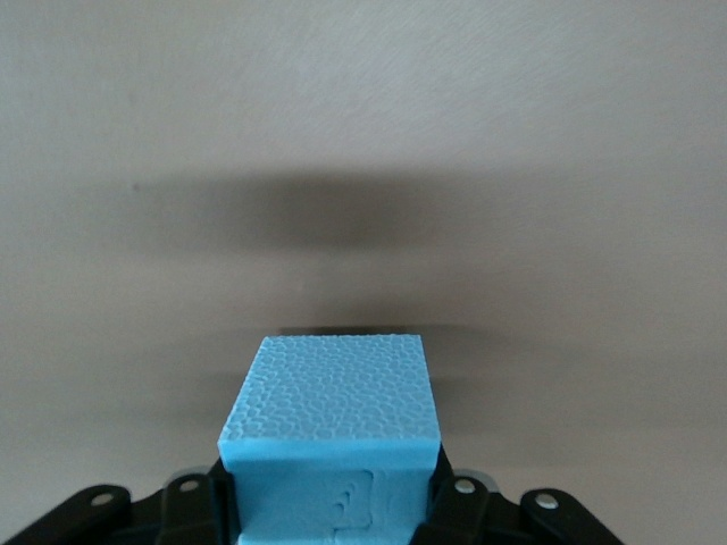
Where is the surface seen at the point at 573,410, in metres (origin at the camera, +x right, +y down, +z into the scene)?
(0.084, 0.054, 0.177)

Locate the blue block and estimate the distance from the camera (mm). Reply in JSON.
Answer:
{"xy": [331, 436], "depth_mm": 117}

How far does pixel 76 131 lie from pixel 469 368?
0.163 metres

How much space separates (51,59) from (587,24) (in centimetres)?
16.4

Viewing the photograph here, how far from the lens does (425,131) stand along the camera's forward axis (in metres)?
0.141

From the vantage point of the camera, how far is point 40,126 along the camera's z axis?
14.3 cm

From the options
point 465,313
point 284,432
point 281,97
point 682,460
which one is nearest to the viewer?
point 284,432

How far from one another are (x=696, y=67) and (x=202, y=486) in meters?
0.186

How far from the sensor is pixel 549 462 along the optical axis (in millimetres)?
187

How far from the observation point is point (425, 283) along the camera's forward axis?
0.160 metres

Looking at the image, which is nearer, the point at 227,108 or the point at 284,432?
the point at 284,432

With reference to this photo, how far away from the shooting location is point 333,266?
0.521 ft

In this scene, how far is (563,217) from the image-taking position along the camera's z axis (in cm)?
15.0

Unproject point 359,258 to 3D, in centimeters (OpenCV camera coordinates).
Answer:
(-0.3, -0.7, 15.8)

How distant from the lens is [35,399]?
7.16 inches

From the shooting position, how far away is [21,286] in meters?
0.164

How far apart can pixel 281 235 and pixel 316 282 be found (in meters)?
0.021
